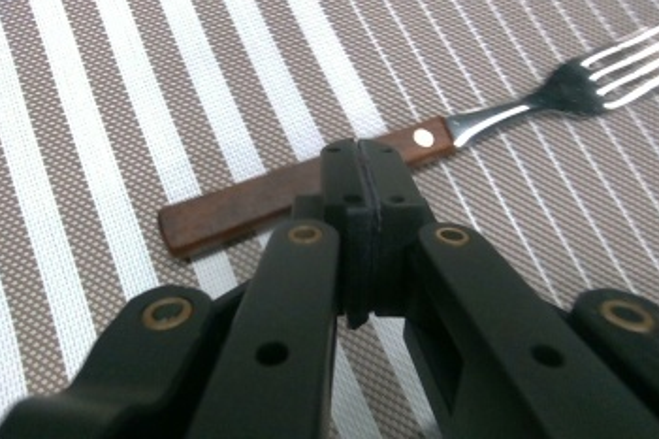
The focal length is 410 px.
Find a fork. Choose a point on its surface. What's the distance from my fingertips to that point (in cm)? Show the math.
Where the fingertips would meet: pixel (345, 195), depth ≈ 10.8 cm
Fork: pixel (580, 91), depth ≈ 15.0 cm
Forward = object depth - fingertip depth = 15.0 - 10.8 = 4.2 cm
Right of the fingertips ≈ 8.9 cm
Down from the fingertips ≈ -4.0 cm
Total distance = √(forward² + right² + down²) = √(4.2² + 8.9² + (-4.0)²) = 10.6 cm
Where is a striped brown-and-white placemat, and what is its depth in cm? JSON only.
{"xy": [123, 97], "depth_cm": 14.0}
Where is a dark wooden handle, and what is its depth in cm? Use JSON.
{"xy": [204, 221], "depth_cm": 12.0}
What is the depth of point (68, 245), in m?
0.13
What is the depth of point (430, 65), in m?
0.15
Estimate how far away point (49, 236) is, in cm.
12.6
